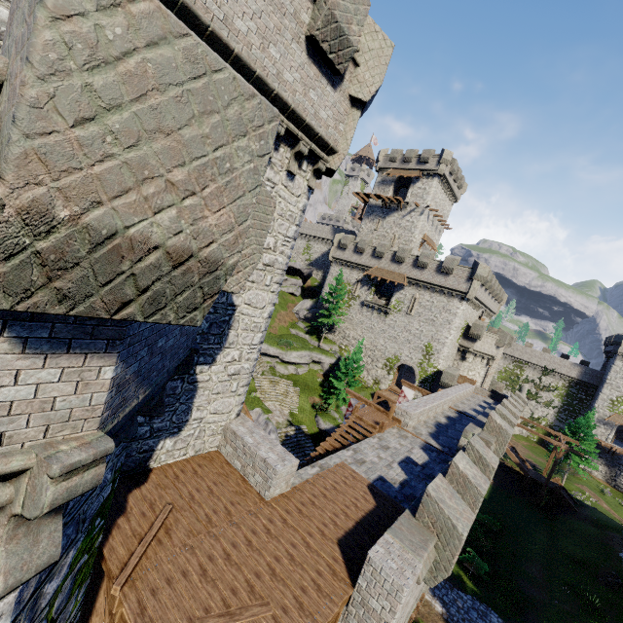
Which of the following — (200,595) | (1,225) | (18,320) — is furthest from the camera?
(200,595)

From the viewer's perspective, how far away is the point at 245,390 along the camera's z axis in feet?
35.2

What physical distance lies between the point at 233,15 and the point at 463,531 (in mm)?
12918

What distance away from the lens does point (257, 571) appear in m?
6.79

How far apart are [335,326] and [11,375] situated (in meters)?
42.8

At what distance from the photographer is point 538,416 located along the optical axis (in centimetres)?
5794

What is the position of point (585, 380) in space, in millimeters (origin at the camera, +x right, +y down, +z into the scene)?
(47751, 11959, 54281)

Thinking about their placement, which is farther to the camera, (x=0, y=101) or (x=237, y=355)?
(x=237, y=355)

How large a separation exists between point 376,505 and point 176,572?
6.41 meters

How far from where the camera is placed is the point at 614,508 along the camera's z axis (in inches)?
1620

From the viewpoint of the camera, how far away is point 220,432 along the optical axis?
1030 centimetres

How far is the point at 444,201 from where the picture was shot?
48781 mm

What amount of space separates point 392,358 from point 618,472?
142 feet

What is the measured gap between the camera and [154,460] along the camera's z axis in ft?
28.5

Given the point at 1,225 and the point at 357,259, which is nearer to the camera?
the point at 1,225

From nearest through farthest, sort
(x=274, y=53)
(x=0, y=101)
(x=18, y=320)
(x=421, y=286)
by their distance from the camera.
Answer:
(x=0, y=101) → (x=18, y=320) → (x=274, y=53) → (x=421, y=286)

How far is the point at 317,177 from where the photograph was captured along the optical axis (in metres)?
10.4

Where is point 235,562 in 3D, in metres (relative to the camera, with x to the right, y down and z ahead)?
(-1.68, 5.50, 6.84)

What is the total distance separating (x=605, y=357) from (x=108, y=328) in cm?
7732

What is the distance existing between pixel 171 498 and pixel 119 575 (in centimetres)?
207

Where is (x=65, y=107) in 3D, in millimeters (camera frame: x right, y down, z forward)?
(-1145, -950, 1451)

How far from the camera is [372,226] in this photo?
163ft

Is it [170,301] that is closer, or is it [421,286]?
[170,301]
